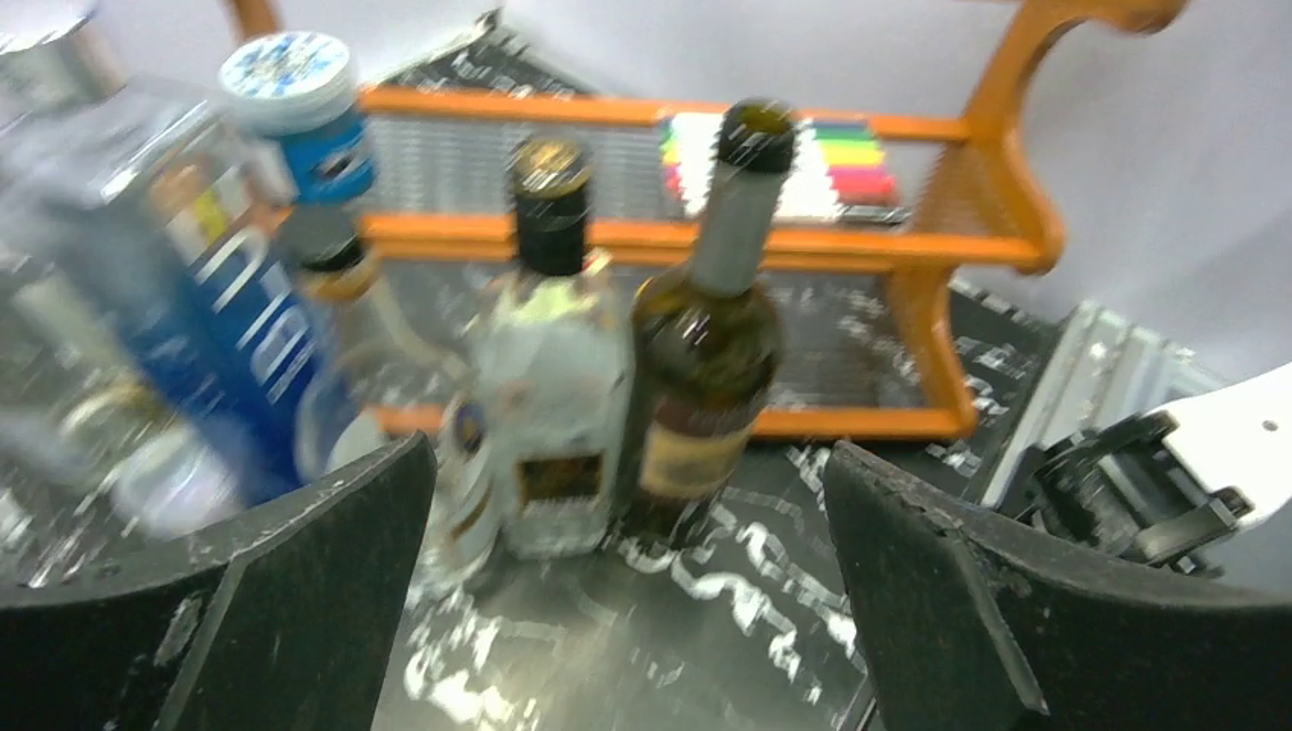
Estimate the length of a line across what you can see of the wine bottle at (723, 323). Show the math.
True size ≈ 6.6 cm
Endpoints: (631, 317), (778, 328)
Size in pixels = √((778 - 631)² + (328 - 317)²) = 147 px
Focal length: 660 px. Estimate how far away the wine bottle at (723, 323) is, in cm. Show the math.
Depth = focal length · true size / size in pixels = 660 · 6.6 / 147 = 29.6 cm
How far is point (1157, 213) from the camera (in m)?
0.52
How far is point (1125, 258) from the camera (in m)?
0.56
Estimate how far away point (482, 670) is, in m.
0.38
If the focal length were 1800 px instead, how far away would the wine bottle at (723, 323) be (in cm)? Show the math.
Depth = focal length · true size / size in pixels = 1800 · 6.6 / 147 = 80.8 cm
